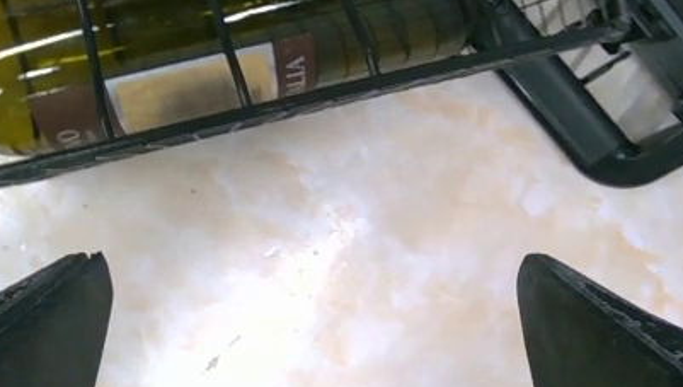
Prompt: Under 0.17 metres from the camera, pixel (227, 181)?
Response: No.

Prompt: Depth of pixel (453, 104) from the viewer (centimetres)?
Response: Maybe 35.5 centimetres.

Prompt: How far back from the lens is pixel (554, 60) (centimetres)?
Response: 33.7 centimetres or so.

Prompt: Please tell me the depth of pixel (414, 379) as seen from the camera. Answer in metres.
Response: It's 0.365 metres away.

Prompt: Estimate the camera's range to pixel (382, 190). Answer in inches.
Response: 13.9 inches or so.

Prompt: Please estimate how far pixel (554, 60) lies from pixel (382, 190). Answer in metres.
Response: Approximately 0.099 metres.

